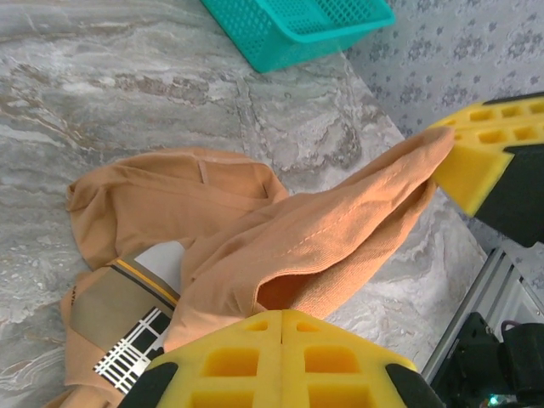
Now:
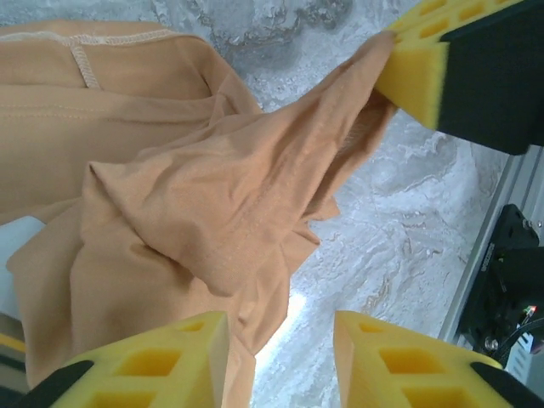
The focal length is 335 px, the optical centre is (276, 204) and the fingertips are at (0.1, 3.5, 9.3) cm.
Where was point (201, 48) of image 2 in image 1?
[266, 170]
